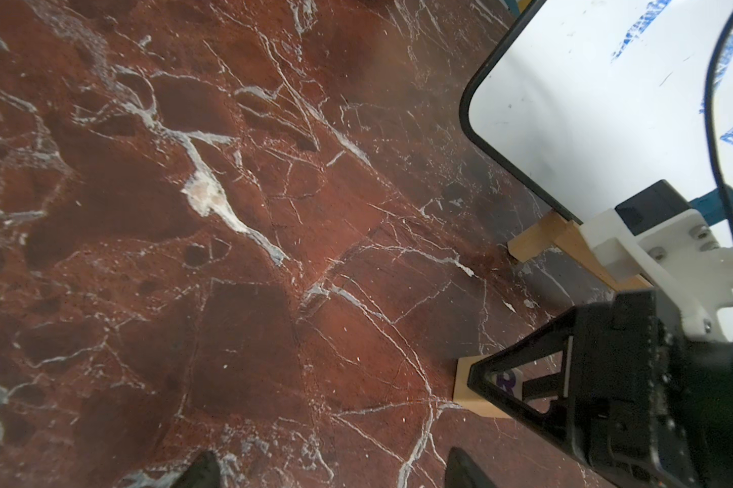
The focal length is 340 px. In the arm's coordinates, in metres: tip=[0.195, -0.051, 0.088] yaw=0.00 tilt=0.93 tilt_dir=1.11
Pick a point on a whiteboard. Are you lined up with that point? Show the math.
Whiteboard: at (583, 102)
Spot straight below the gripper: (244, 434)
Error right in the image ≈ 0.174 m
Error up in the image ≈ 0.182 m
Image right, in the arm's axes = (cos(yaw), sin(yaw)) = (cos(0.00), sin(0.00)) = (1.000, 0.000)
Image up, in the arm's axes = (-sin(yaw), cos(yaw)) = (0.000, 1.000)
Move = error right * image right + error up * image up = 0.174 * (1.000, 0.000) + 0.182 * (0.000, 1.000) = (0.174, 0.182) m
New position = tip + move = (0.195, -0.051) + (0.174, 0.182) = (0.369, 0.131) m
Distance to move = sqrt(0.174^2 + 0.182^2) = 0.252 m
Lined up (within 0.02 m)? 0.252 >= 0.02, so no
